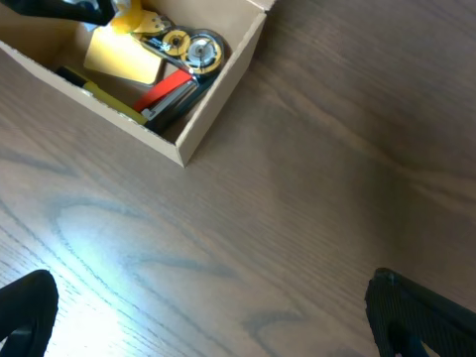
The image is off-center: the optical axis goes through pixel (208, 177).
**Question:** What are the components, in millimetres, of the vector that starts at the fingertips and ends at the yellow notepad? Use camera axes x right, y down, z forward.
**Answer:** -95, -162, 242

